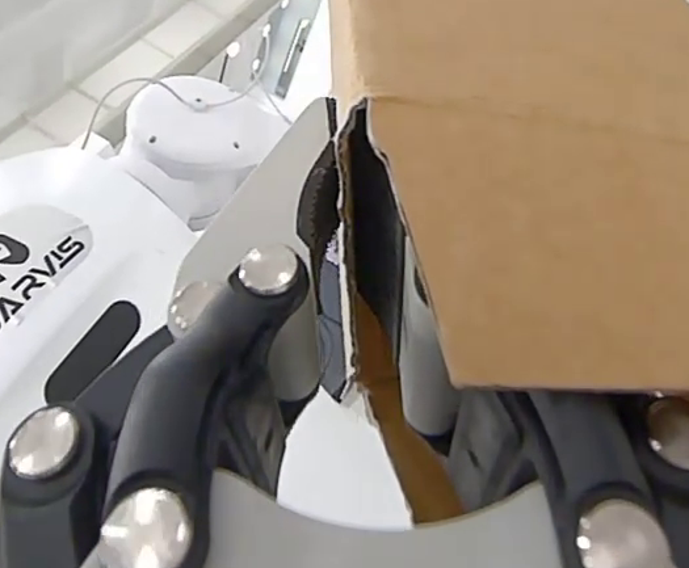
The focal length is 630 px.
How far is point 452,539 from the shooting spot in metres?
0.07

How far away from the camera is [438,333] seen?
8.1 centimetres

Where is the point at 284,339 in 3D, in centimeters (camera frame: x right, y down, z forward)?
(-0.9, 0.7, 9.0)

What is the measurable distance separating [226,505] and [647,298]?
5.8 cm

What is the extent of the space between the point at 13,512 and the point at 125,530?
0.02 metres

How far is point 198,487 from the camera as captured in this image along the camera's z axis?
70 millimetres

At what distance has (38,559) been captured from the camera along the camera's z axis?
0.07 metres

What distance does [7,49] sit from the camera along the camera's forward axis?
15.615ft

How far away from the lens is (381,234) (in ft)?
0.35

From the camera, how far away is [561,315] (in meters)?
0.08

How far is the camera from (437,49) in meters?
0.11

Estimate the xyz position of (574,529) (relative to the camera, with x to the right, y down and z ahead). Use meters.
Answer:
(0.022, 0.024, 0.068)

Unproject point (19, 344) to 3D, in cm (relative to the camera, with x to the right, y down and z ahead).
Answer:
(-17.0, 3.0, 35.5)

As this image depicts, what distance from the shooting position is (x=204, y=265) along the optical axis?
99 millimetres
